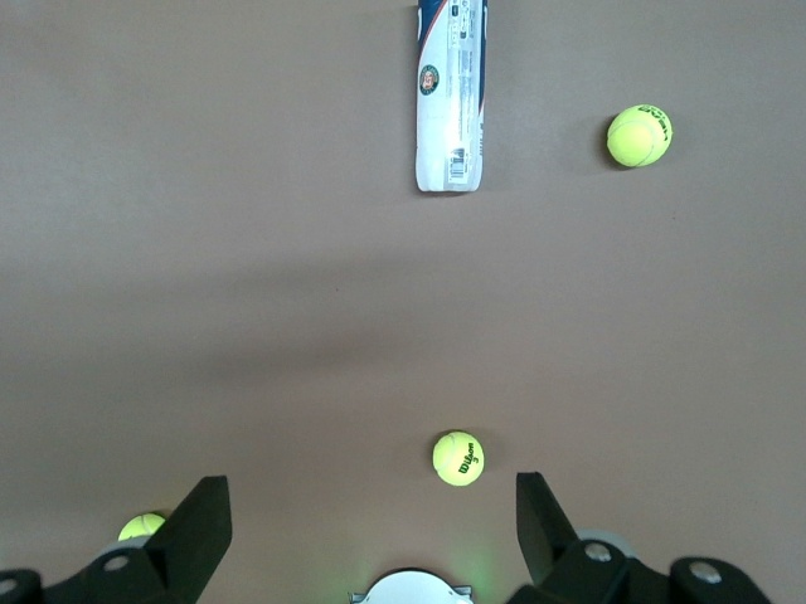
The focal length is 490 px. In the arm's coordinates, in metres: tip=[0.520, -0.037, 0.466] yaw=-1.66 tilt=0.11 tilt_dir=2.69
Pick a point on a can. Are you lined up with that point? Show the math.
Can: pixel (451, 93)
Where the gripper would land: (408, 268)
Offset right in the picture: about 0.050 m
Offset up in the picture: about 0.196 m
Picture right, in the arm's axes = (cos(yaw), sin(yaw)) = (cos(-1.66), sin(-1.66)) = (-0.089, -0.996)
Picture up, in the arm's axes = (-sin(yaw), cos(yaw)) = (0.996, -0.089)
Move = offset right * picture right + offset up * picture up = 0.050 * (-0.089, -0.996) + 0.196 * (0.996, -0.089) = (0.191, -0.067) m
Goal = tip + move = (0.520, -0.037) + (0.191, -0.067) = (0.711, -0.104) m
Distance to move = sqrt(0.191^2 + (-0.067)^2) = 0.202 m
Lined up (within 0.02 m)? 0.202 >= 0.02, so no
